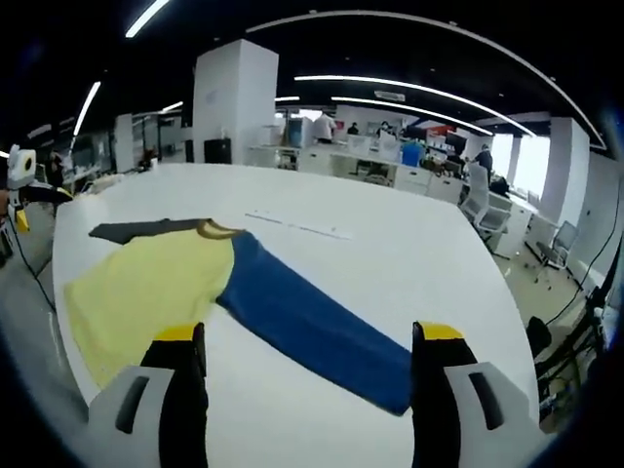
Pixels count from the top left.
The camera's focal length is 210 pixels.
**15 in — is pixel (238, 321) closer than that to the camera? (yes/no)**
yes

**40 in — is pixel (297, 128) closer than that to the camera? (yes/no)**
no

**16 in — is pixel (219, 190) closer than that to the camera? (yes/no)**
no

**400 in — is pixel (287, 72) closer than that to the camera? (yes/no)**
yes

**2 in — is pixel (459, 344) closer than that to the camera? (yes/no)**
no

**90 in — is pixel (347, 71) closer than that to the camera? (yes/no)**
no

